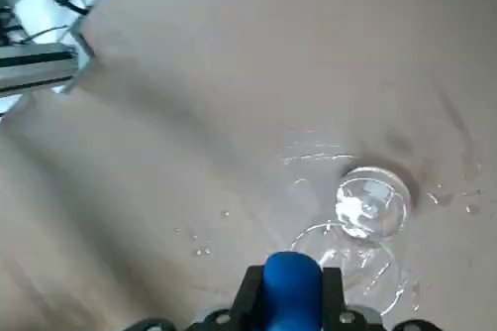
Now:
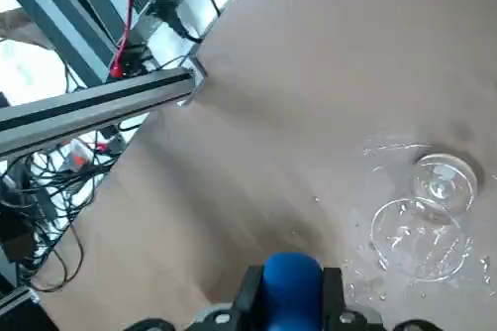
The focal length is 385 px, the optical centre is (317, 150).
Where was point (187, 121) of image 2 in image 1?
[67, 113]
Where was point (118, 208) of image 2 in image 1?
out of view
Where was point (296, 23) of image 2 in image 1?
[209, 0]
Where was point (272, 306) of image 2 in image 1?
on the gripper
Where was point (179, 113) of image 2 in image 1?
[57, 102]
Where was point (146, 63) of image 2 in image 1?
[10, 34]
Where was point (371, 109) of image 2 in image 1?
[296, 111]
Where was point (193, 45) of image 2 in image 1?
[77, 16]
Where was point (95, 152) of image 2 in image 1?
out of view
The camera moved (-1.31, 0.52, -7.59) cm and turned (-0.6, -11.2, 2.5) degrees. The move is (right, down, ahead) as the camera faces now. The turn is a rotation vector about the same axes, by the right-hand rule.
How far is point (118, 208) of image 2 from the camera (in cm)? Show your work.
Same point in image 1: out of view, so can't triangulate
Depth by eye ≈ 82.2 cm
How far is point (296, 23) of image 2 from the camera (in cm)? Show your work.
Same point in image 1: (209, 0)
Lens distortion: small
Without the rotation = (209, 0) rotated by (0.6, 11.2, -2.5) degrees = (280, 4)
Parallax in y = 4 - 23 = -19 px
Pixels from centre = 4 - 150 = -146 px
Depth = (focal length · move down - pixels from centre · move ahead) / parallax = (385 · 0.52 - (-146) · (-7.59)) / (-19) = (200.2 - 1108.14) / (-19) = -907.94 / (-19) = 47.8 cm
